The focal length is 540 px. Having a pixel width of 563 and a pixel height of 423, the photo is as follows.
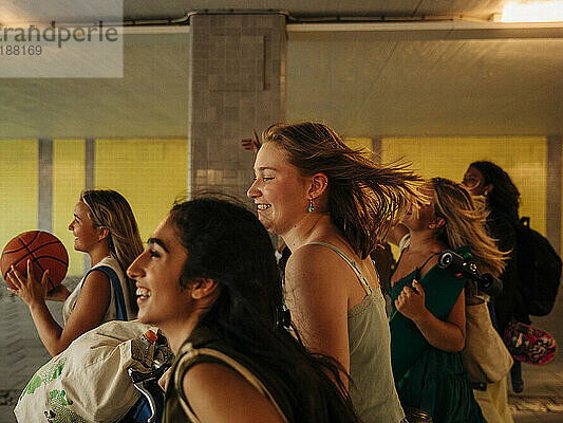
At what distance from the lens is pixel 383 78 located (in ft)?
24.5

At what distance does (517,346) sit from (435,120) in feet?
28.6

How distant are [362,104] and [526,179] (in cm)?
680

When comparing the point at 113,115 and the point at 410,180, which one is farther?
the point at 113,115

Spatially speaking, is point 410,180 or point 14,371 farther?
point 14,371

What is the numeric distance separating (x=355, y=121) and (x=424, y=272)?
8938mm

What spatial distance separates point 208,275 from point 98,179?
48.2 feet

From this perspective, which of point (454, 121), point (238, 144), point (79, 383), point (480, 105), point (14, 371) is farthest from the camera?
point (454, 121)

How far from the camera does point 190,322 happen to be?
1.08 metres

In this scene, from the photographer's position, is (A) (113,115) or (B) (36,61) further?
(A) (113,115)

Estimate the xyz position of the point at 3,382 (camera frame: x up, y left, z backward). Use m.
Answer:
(-1.71, 2.79, -5.47)

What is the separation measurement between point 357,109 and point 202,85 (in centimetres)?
585

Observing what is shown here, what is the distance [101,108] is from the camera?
10247mm

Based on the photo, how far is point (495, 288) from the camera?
2286 mm

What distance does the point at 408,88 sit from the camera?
814 centimetres

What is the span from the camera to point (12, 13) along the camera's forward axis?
174 inches

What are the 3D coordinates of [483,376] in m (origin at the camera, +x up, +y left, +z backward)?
(-0.76, -0.92, -2.49)

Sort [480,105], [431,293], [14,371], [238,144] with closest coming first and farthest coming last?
1. [431,293]
2. [238,144]
3. [14,371]
4. [480,105]

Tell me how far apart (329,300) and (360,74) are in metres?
6.25

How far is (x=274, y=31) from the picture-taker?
4332 millimetres

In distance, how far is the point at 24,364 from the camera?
6298 millimetres

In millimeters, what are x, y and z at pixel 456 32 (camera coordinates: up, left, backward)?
(1509, -1478, -4587)

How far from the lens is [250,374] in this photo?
0.92 meters
